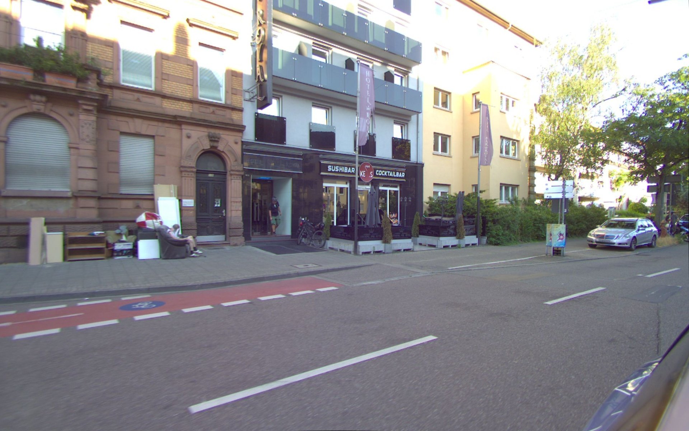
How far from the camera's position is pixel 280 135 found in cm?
1581

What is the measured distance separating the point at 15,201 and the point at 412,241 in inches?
583

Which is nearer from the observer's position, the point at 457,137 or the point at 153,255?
the point at 153,255

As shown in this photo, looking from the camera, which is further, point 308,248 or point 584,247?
point 584,247

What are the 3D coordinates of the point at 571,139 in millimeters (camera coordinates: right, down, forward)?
(14748, -4402, 22643)

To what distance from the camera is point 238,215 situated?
48.3 feet

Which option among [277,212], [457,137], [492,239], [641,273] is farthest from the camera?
[457,137]

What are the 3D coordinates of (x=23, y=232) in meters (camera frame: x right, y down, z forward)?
(-8.86, 0.56, 9.98)

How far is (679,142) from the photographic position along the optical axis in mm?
19337

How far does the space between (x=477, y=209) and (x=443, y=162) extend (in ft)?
15.7

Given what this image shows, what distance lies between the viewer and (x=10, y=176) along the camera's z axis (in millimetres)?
10131

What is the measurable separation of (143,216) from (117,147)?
8.65 ft

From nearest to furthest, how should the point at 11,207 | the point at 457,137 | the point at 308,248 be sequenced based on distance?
the point at 11,207 < the point at 308,248 < the point at 457,137

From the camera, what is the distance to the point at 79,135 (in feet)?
35.6

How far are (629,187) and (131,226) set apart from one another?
210 feet

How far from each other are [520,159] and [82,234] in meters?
24.7

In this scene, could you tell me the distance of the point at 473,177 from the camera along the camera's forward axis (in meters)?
23.3

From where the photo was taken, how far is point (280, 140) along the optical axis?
15.8 meters

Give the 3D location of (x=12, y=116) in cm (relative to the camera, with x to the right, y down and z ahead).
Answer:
(-919, -255, 1000)

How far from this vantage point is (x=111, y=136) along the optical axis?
1227 centimetres

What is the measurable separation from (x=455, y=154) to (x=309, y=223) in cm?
1275

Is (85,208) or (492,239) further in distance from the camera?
(492,239)

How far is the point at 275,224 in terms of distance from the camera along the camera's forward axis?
16253 millimetres
